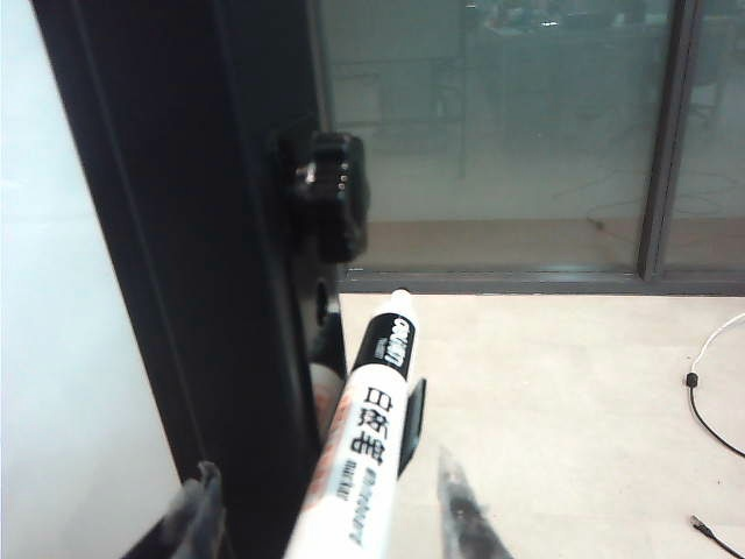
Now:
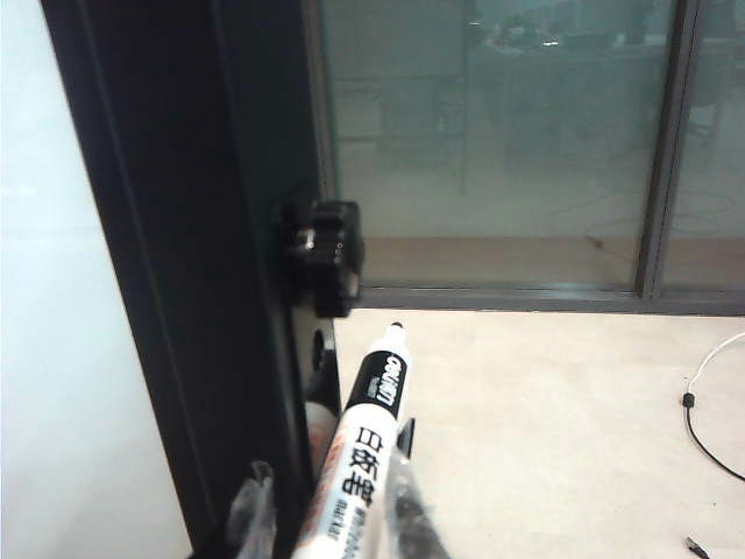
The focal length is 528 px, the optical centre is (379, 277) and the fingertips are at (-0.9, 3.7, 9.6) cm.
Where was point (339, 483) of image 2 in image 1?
[347, 442]
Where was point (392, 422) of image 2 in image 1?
[402, 383]
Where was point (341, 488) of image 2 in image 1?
[350, 448]
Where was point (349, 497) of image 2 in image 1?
[359, 457]
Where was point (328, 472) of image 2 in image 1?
[336, 432]
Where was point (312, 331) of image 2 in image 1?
[315, 283]
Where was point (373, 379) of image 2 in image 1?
[380, 340]
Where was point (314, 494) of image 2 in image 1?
[321, 455]
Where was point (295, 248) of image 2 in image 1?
[294, 187]
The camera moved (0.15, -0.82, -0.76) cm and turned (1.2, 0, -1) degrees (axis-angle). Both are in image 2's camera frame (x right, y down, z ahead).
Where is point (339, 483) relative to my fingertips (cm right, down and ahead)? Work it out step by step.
In image 1: (347, 442)
Lens distortion: small
Without the rotation = (347, 442) rotated by (-1.2, 0, 1) degrees = (344, 454)
Shift in y = 454 - 483 = -29 px
Pixels from centre = 454 - 277 = 177 px
Depth = (focal length * move down - pixels from centre * move ahead) / shift = (528 * (-0.82) - 177 * (-0.76)) / (-29) = (-432.96 - (-134.52)) / (-29) = -298.44 / (-29) = 10.3 cm
Right of the camera = (x - centre x) * depth / focal length = (339 - 379) * 10.3 / 528 = -0.8 cm
Down from the camera = (y - centre y) * depth / focal length = (483 - 277) * 10.3 / 528 = 4.0 cm
From the fingertips = (right, down, depth) - fingertips = (-0.8, 4.0, 10.3) - (-0.9, 3.7, 9.6) = (0.1, 0.3, 0.7) cm
Between the fingers? yes
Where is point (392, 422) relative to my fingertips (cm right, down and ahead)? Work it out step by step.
In image 1: (402, 383)
Lens distortion: small
Without the rotation = (402, 383) rotated by (-1.2, 0, 1) degrees = (400, 395)
Shift in y = 395 - 422 = -27 px
Pixels from centre = 395 - 277 = 118 px
Depth = (focal length * move down - pixels from centre * move ahead) / shift = (528 * (-0.82) - 118 * (-0.76)) / (-27) = (-432.96 - (-89.68)) / (-27) = -343.28 / (-27) = 12.7 cm
Right of the camera = (x - centre x) * depth / focal length = (392 - 379) * 12.7 / 528 = 0.3 cm
Down from the camera = (y - centre y) * depth / focal length = (422 - 277) * 12.7 / 528 = 3.5 cm
From the fingertips = (right, down, depth) - fingertips = (0.3, 3.5, 12.7) - (-0.9, 3.7, 9.6) = (1.2, -0.2, 3.1) cm
Between the fingers? no
